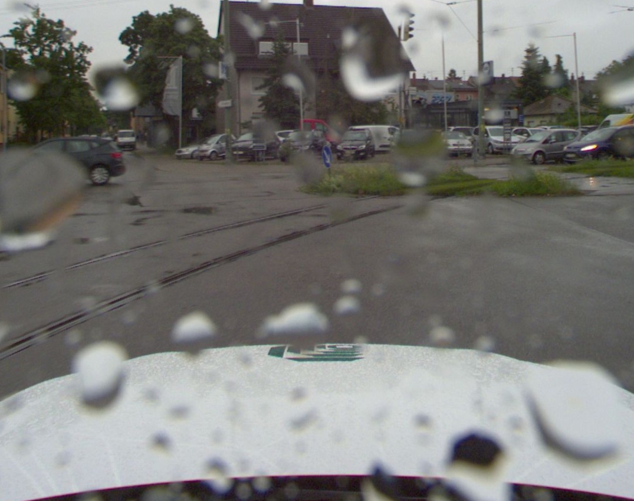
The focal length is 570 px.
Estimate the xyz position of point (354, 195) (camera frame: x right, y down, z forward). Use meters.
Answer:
(0.86, -1.29, 13.46)

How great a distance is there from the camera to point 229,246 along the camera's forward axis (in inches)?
300

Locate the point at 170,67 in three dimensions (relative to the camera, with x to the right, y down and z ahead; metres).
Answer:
(-11.04, -13.37, 40.88)

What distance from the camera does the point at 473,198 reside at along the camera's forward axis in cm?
1220

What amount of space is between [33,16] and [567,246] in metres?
49.6

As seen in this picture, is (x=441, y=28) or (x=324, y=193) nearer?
(x=324, y=193)

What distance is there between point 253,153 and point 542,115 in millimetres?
45034

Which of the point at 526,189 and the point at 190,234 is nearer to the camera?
the point at 190,234

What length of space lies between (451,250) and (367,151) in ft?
75.7

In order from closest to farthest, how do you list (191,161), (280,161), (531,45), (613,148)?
(613,148) → (280,161) → (191,161) → (531,45)

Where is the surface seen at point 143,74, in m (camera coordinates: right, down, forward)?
(-13.41, -13.22, 42.14)

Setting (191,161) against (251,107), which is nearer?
(191,161)

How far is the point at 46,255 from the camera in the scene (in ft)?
23.9

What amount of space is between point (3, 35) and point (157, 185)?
39.8 meters

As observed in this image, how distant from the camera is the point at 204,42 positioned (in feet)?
136

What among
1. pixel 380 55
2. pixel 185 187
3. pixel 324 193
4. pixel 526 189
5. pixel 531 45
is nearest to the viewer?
pixel 526 189

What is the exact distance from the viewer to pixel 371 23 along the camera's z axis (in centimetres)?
5208

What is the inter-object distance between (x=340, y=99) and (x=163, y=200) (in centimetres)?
3376

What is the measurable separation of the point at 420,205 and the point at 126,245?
5.94 meters

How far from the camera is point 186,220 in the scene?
9766mm

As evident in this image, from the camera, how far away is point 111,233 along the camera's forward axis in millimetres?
8496

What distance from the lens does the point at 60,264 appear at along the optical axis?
671 centimetres

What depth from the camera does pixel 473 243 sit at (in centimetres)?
774
